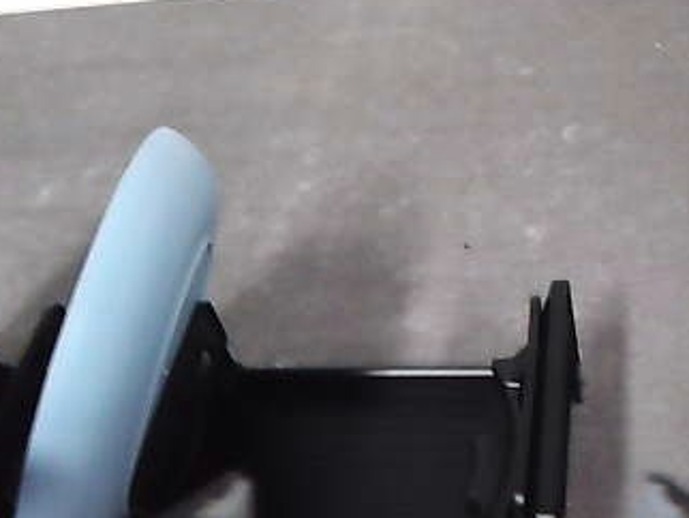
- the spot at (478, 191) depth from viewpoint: 0.58 meters
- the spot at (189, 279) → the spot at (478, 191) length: 0.26 meters
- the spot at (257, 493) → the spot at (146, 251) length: 0.18 meters
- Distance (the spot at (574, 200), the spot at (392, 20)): 0.24 meters
